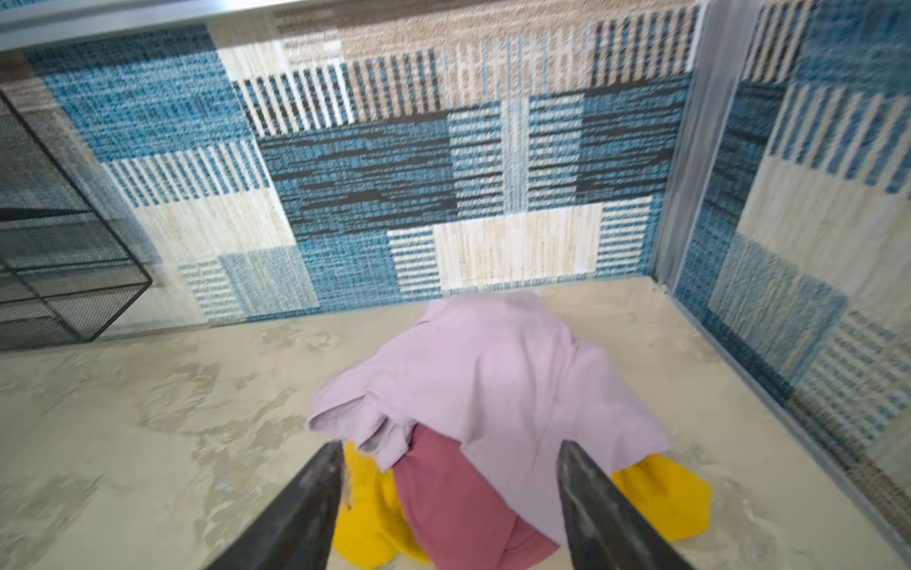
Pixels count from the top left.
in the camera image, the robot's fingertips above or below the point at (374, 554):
above
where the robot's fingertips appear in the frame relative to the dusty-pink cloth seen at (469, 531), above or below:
above
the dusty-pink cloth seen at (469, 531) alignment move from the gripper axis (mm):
right 16, then down 164
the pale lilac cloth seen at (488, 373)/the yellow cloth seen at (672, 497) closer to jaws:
pale lilac cloth
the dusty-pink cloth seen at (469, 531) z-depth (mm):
227
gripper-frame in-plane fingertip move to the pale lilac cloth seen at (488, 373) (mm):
right 33, then down 88
